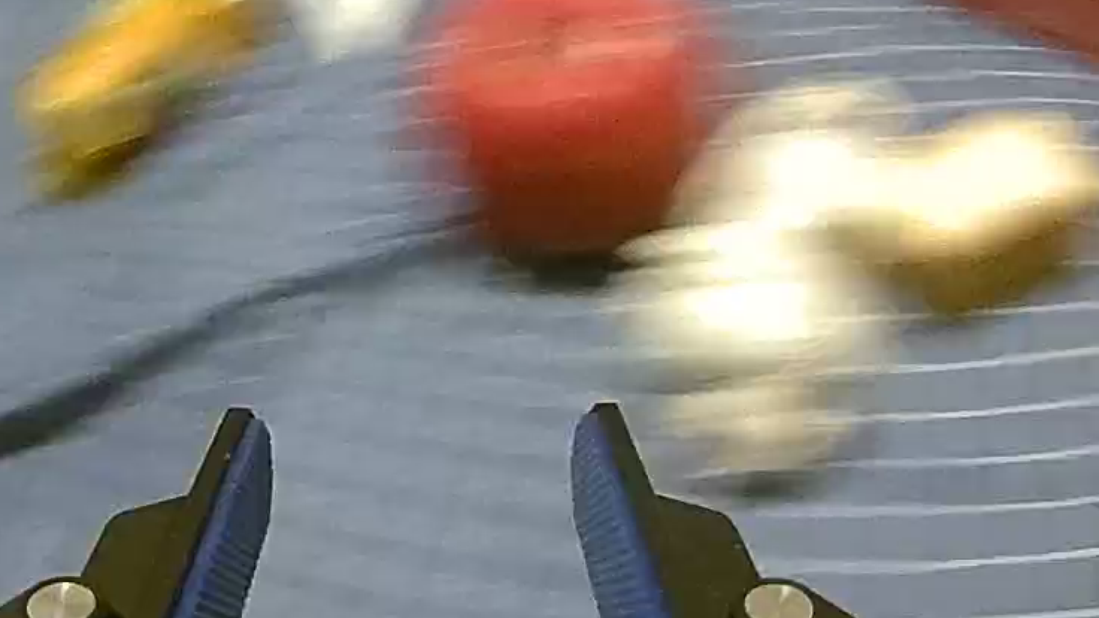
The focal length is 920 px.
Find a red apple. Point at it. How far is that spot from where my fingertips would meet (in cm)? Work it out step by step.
Where the fingertips would meet: pixel (427, 455), depth: about 12.9 cm
Red apple: pixel (566, 91), depth: about 22.4 cm
Ahead = object depth - fingertip depth = 22.4 - 12.9 = 9.5 cm
Right of the fingertips: about 3.5 cm
Down from the fingertips: about -6.4 cm
Straight-line distance = sqrt(ahead^2 + right^2 + down^2) = sqrt(9.5^2 + 3.5^2 + (-6.4)^2) = 12.0 cm
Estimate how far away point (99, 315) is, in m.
0.283
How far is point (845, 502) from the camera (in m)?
0.184
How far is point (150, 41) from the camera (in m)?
0.315
